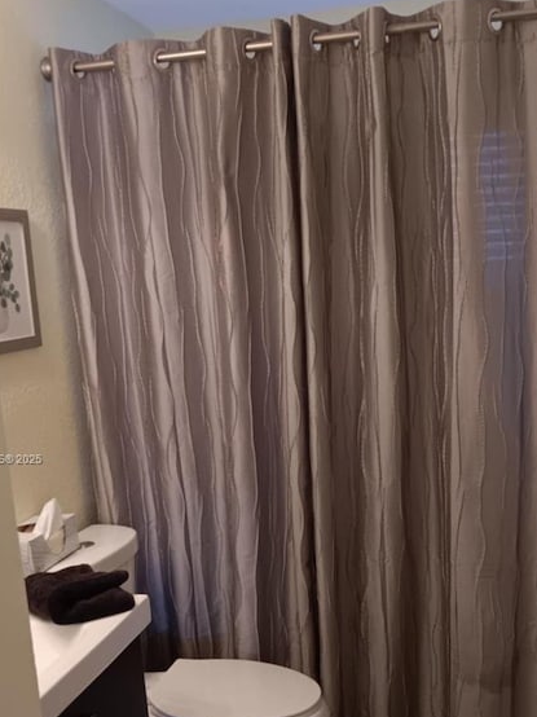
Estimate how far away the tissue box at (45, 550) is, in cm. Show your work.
Opposite edges: (19, 550), (78, 535)
Real size ≈ 14.9 cm
Size in the image = √((78 − 19)² + (550 − 535)²) = 61 px
Focal length ≈ 850 px
Depth = focal length × real size / size in the image = 850 × 14.9 / 61 = 207.6 cm
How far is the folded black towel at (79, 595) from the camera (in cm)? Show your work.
Opposite edges: (26, 599), (128, 578)
Real size ≈ 22.0 cm
Size in the image = √((128 − 26)² + (599 − 578)²) = 104 px
Depth = focal length × real size / size in the image = 850 × 22.0 / 104 = 179.8 cm
